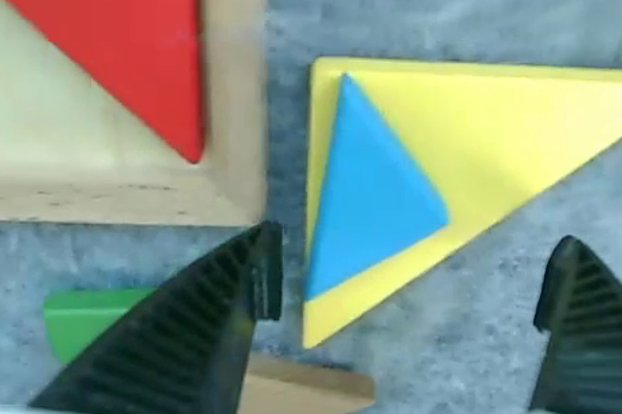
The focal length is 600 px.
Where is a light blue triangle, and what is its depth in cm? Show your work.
Pixel: (381, 207)
Endpoints: (321, 185), (445, 208)
Size in the image = sqrt((445 - 321)**2 + (208 - 185)**2) = 126 px
True size ~ 2.4 cm
Depth = focal length * true size / size in the image = 600 * 2.4 / 126 = 11.4 cm
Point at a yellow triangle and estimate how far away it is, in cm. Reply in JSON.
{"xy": [495, 133], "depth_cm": 11.1}
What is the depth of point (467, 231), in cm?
12.0
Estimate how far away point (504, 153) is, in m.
0.112
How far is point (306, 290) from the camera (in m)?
0.122
